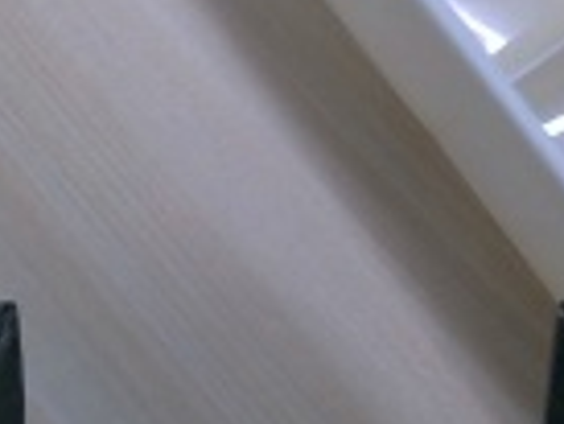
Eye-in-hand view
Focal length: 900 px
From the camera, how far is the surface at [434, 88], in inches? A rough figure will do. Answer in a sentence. The camera sees the surface at [434, 88] at a depth of 6 in.
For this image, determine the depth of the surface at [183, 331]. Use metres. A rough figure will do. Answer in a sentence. Relative to the camera, the surface at [183, 331] sits at a depth of 0.20 m.
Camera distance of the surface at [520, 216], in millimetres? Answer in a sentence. The estimated depth of the surface at [520, 216] from the camera is 166 mm.
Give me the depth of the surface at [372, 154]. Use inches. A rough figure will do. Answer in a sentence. The surface at [372, 154] sits 8 in from the camera.
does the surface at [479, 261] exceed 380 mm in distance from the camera Nope.
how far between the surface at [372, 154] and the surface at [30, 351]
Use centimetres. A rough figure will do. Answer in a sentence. The direct distance between the surface at [372, 154] and the surface at [30, 351] works out to 9 cm.
